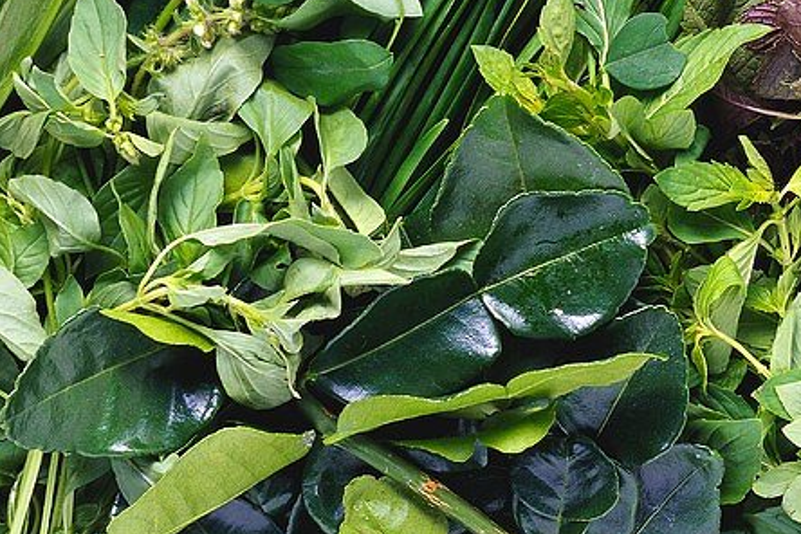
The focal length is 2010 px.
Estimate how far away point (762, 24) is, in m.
0.605
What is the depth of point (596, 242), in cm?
57.7
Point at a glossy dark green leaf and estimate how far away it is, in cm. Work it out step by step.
Location: (507, 170)
Edge pixels: (417, 217), (581, 143)
Size in pixels = sqrt((581 - 417)**2 + (217 - 143)**2) = 180 px
Actual size ~ 5.2 cm
Depth = focal length * actual size / size in pixels = 2010 * 5.2 / 180 = 58.1 cm
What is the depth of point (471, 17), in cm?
62.5
